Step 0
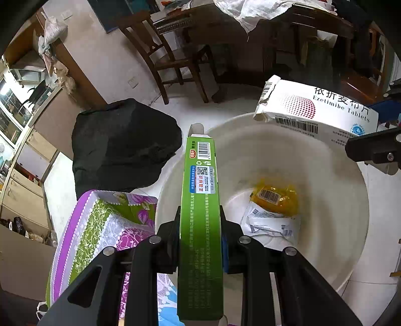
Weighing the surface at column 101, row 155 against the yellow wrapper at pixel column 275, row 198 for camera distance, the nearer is the yellow wrapper at pixel column 275, row 198.
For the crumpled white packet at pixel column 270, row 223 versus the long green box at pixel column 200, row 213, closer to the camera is the long green box.
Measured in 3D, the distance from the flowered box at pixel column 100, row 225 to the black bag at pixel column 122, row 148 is 67.5 centimetres.
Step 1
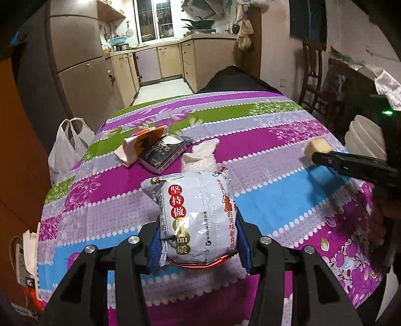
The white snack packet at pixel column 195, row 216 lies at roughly 8.4 centimetres from the camera.
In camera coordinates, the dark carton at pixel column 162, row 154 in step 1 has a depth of 21.0 centimetres.
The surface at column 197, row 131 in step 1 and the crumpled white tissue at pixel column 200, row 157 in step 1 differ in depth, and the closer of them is the crumpled white tissue at pixel column 200, row 157 in step 1.
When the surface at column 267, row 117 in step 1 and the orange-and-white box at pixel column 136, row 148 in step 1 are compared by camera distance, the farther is the surface at column 267, row 117 in step 1.
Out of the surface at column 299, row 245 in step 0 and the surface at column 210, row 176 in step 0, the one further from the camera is the surface at column 299, row 245 in step 0.
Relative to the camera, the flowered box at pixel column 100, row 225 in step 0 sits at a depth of 23.2 centimetres.
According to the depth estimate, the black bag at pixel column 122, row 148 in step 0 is 81.1 centimetres from the camera.
